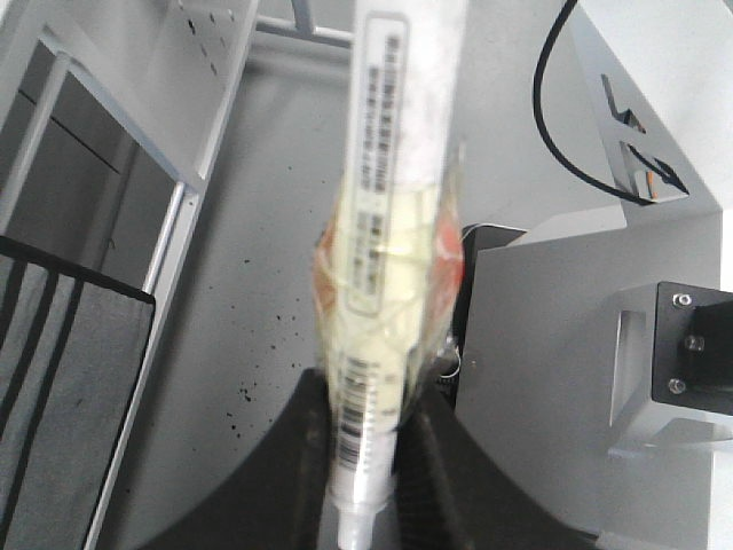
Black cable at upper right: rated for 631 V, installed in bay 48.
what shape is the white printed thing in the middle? long, thin and tapering at the bottom
Compute the depth of the taped marker pen located at (391,229) in camera coordinates. [centimetres] A rough figure will do. Use a full sentence. The taped marker pen located at (391,229) lies at roughly 8 cm from the camera.
Is the spot at (351,198) more in the foreground than the spot at (333,518)? Answer yes or no. yes
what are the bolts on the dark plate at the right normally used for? They fasten parts together.
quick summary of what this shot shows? A blurry close-up of a white item with dark printing in front of grey panels, with a black cable at upper right and a dark plate at the right edge.
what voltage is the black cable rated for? 631 V
